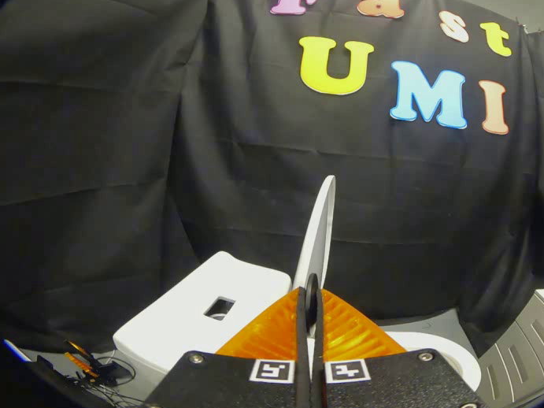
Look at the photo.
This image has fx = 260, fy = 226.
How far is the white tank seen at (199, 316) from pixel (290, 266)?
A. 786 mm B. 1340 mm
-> A.
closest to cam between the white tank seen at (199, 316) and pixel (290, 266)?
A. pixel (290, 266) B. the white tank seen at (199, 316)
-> B.
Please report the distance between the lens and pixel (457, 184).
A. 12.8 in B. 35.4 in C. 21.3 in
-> B.
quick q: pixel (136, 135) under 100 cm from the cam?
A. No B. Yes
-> B.
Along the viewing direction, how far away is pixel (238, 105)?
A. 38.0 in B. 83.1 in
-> A.
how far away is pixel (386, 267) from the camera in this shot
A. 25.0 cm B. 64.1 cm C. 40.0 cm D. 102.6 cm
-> D.
